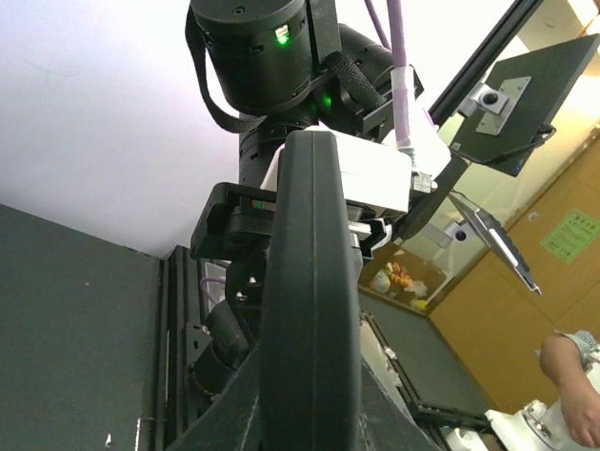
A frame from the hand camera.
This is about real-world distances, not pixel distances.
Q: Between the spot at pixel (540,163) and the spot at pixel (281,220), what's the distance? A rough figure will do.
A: 3701 millimeters.
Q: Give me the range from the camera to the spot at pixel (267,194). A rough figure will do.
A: 189 millimeters.
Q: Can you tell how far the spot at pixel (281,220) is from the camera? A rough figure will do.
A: 73 millimeters.
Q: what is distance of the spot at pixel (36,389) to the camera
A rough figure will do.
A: 380 millimeters.
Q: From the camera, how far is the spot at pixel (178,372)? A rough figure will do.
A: 495 millimeters.
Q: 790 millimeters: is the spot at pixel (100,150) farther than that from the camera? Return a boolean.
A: False
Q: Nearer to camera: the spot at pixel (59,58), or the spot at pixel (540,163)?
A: The spot at pixel (59,58).
